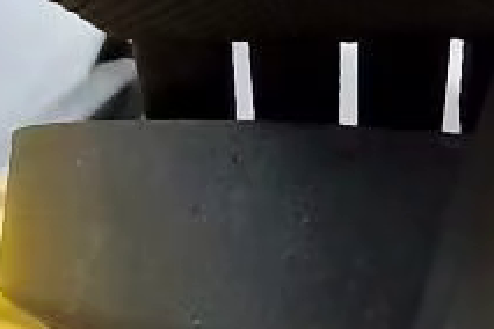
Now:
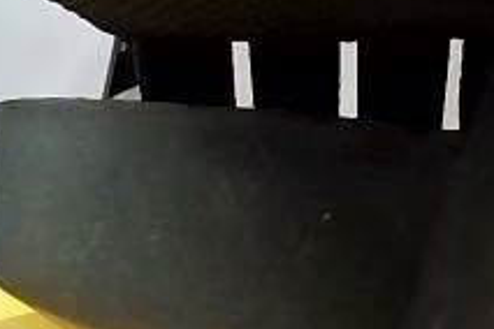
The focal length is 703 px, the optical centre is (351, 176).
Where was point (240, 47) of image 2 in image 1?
on the gripper
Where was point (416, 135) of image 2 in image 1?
on the gripper
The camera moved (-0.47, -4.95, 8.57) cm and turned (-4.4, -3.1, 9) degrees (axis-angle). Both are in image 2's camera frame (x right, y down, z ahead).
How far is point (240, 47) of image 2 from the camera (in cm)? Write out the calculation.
Match in image 1: it moves with the camera, so can't triangulate
Depth ≈ 10.0 cm
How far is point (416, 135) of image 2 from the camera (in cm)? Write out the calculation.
Match in image 1: it moves with the camera, so can't triangulate
Depth ≈ 7.9 cm
